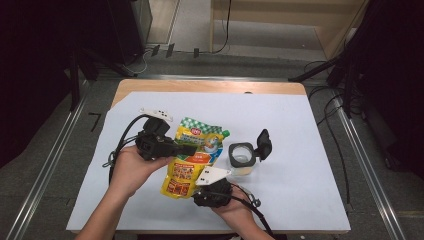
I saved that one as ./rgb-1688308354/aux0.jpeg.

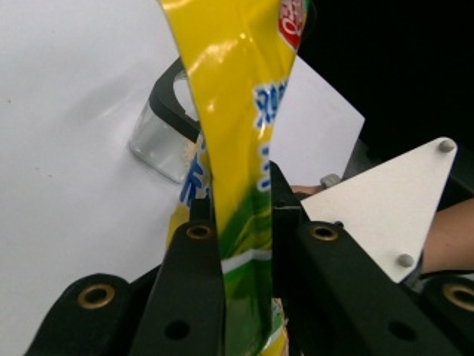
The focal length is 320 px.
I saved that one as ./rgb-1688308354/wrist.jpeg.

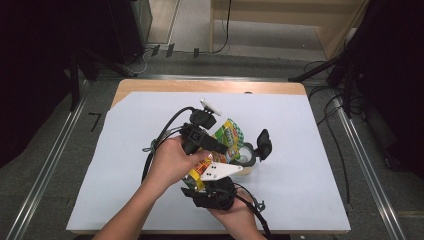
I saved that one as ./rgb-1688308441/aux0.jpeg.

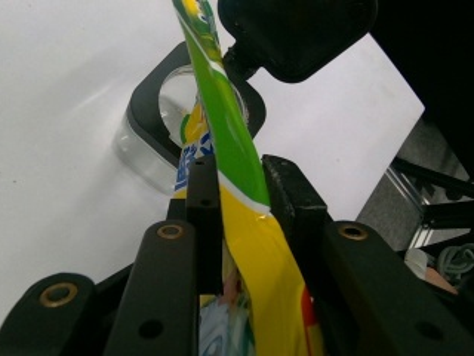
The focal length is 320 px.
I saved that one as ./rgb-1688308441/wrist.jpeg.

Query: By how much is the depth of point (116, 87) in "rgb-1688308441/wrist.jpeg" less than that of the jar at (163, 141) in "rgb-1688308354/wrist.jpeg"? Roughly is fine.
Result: 5 centimeters.
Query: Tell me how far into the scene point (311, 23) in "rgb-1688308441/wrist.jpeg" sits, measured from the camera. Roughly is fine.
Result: 18 centimeters.
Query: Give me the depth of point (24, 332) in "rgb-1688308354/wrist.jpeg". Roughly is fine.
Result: 20 centimeters.
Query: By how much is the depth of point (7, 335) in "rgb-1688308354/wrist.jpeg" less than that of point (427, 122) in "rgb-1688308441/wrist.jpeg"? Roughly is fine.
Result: 135 centimeters.
